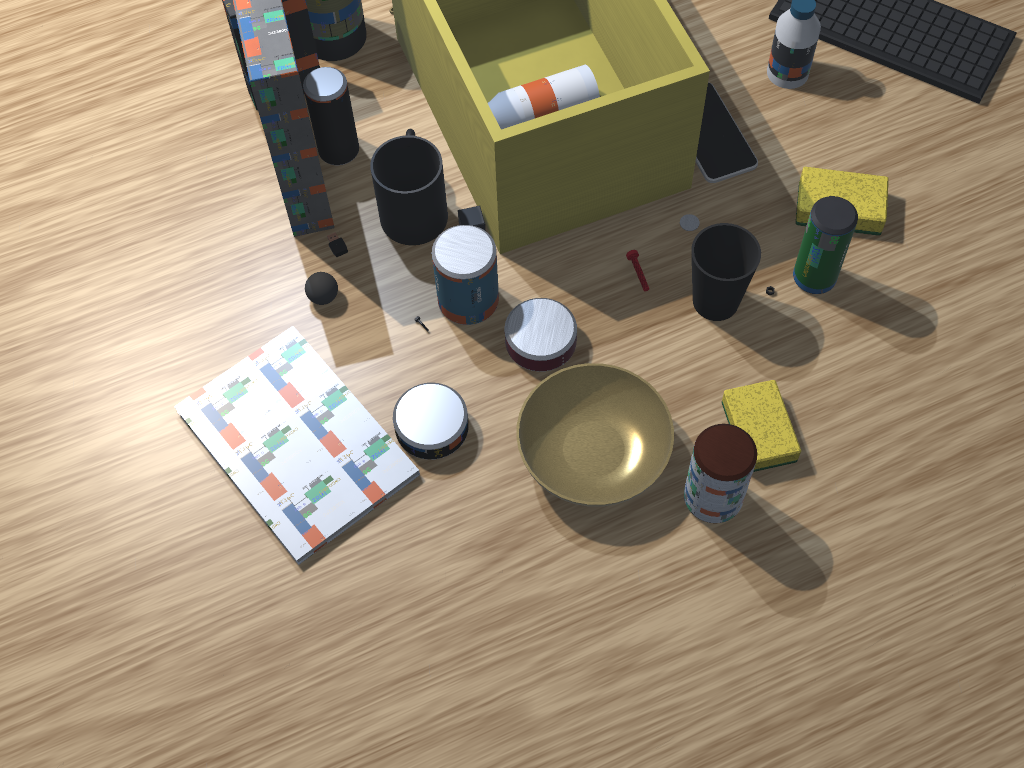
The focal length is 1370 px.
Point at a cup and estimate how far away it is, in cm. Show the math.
Pixel: (724, 261)
Endpoints: (726, 223), (726, 318)
Span in the image = 318 − 223 = 95 px
Real span ≈ 11.4 cm
Depth = focal length × real span ÷ span in the image = 1370 × 11.4 ÷ 95 = 164.4 cm
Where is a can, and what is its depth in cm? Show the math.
Pixel: (430, 421)
Endpoints: (431, 383), (431, 459)
Span in the image = 459 − 383 = 76 px
Real span ≈ 8.8 cm
Depth = focal length × real span ÷ span in the image = 1370 × 8.8 ÷ 76 = 158.6 cm
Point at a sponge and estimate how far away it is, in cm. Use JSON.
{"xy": [850, 188], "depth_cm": 168.3}
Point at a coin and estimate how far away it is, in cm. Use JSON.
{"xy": [689, 222], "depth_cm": 170.1}
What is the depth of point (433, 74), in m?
1.695
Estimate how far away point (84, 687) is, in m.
1.440
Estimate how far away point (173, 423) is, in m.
1.586
